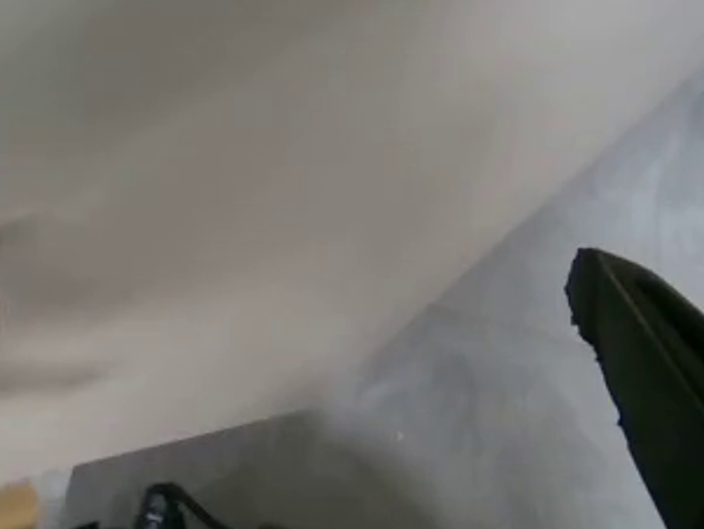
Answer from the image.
Q: How far does the camera sit from pixel (x=401, y=445) (inches)?
A: 26.6
Q: Report the depth value at pixel (x=625, y=237). In inches, please.
A: 25.9
Q: Estimate how far from the lens pixel (x=604, y=445) is. In inches, please.
A: 25.3
